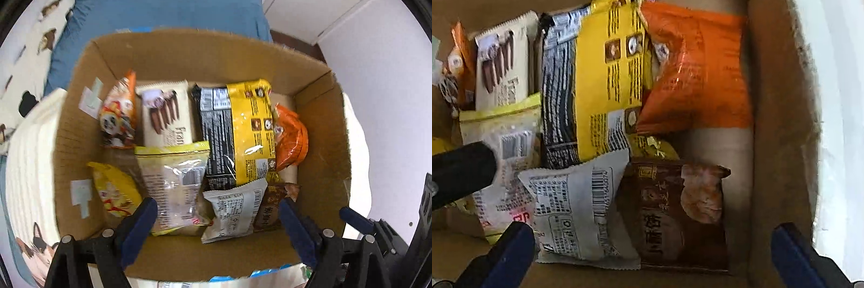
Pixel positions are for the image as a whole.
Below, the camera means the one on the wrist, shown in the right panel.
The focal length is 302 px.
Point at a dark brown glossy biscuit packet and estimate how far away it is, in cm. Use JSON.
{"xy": [678, 214], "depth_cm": 21.0}
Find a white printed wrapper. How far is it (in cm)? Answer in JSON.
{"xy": [575, 214], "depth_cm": 21.1}
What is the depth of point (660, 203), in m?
0.212
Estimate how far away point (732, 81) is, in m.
0.201
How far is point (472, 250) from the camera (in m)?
0.220
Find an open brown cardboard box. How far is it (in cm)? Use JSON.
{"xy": [781, 111], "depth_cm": 15.7}
